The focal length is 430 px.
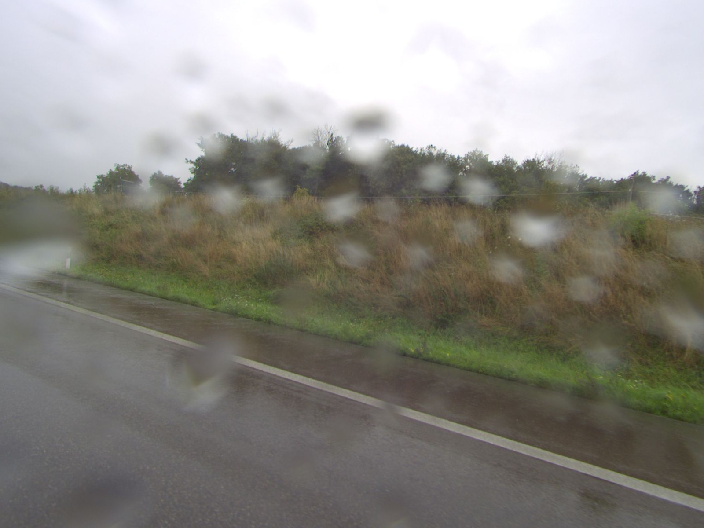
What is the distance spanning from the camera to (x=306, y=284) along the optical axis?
50.9 ft

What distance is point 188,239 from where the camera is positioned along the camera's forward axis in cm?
2114

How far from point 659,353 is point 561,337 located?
81.2 inches

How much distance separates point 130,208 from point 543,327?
27.0m

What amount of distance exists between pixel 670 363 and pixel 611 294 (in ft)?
6.19

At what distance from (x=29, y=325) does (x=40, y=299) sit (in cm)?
355

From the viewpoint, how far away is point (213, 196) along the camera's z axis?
28112 mm

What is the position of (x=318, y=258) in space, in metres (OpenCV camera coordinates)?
(-1.30, -0.19, 17.28)

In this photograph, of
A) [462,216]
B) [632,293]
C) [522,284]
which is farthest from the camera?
[462,216]

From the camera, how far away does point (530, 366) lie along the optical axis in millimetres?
8671

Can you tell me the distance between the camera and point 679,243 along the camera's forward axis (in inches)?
502

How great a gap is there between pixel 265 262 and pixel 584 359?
12.3 metres

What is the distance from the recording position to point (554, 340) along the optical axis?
34.5 feet

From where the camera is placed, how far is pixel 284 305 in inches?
561

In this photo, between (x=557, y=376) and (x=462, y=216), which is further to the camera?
(x=462, y=216)

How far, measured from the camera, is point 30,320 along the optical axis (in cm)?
750

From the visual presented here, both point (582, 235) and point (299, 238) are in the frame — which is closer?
point (582, 235)

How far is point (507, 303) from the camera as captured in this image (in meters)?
11.8

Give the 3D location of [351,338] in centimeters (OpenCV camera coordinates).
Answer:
(0, 164, 989)

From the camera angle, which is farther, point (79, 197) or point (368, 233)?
point (79, 197)

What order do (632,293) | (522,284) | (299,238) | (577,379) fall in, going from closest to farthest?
1. (577,379)
2. (632,293)
3. (522,284)
4. (299,238)

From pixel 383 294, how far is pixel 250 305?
165 inches

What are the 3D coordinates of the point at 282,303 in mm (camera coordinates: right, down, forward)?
(-2322, 1293, 14635)
